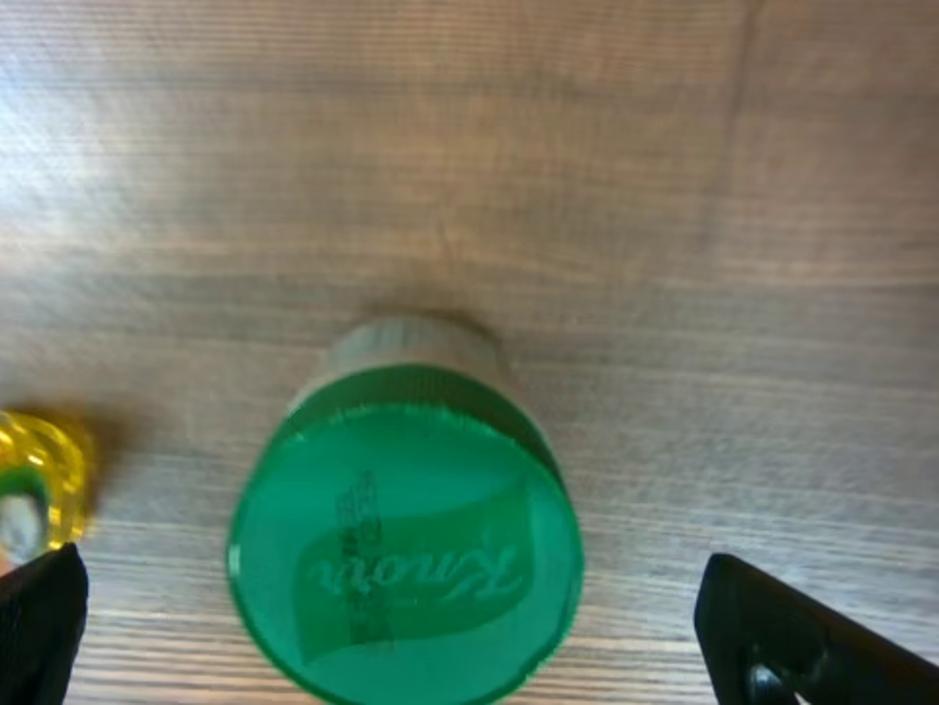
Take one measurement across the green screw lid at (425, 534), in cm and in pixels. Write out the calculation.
Real size ≈ 6.3 cm
Edges: (231, 534), (578, 534)
Apparent size = 578 − 231 = 347 px
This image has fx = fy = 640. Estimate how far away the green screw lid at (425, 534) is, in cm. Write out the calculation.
Depth = focal length × real size / apparent size = 640 × 6.3 / 347 = 11.6 cm
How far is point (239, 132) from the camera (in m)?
0.179
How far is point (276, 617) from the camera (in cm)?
12.0
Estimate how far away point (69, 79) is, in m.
0.179
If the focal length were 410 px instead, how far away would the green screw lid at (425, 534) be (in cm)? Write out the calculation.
Depth = focal length × real size / apparent size = 410 × 6.3 / 347 = 7.4 cm
